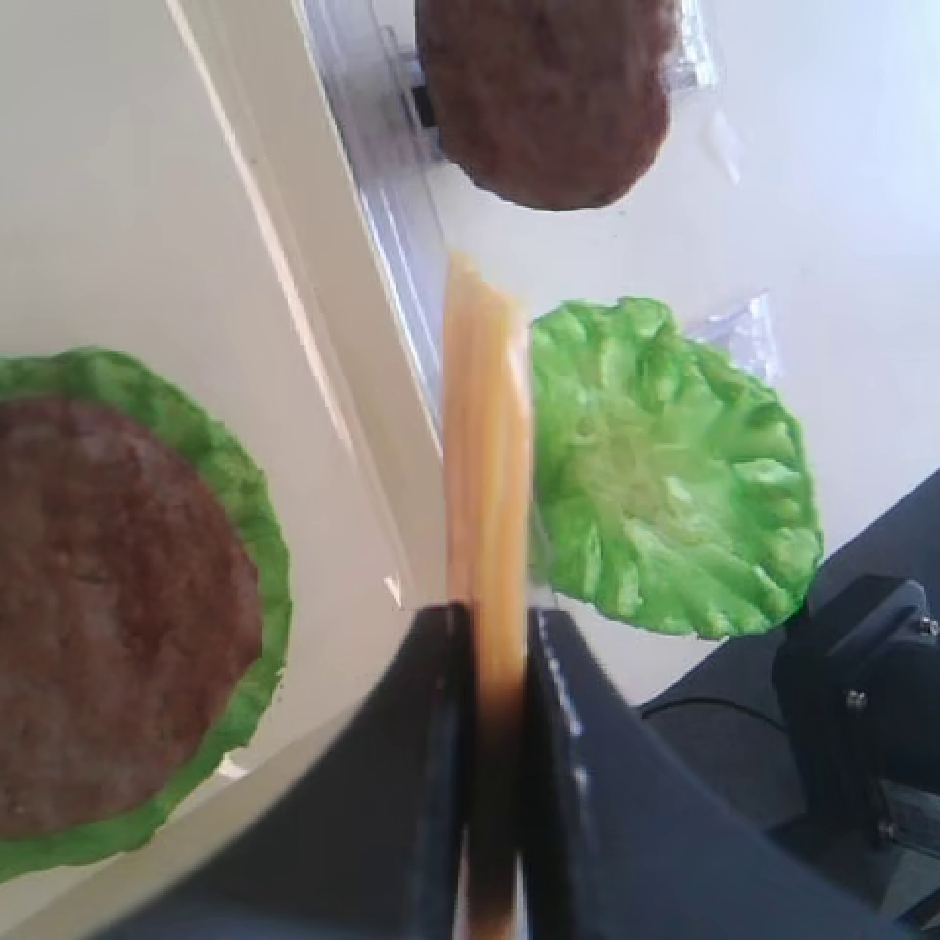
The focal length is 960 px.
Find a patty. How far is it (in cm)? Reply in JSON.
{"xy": [61, 617], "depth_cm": 20.0}
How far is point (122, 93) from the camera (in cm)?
24.7
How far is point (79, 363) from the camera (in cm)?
21.6
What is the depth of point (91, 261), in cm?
24.3
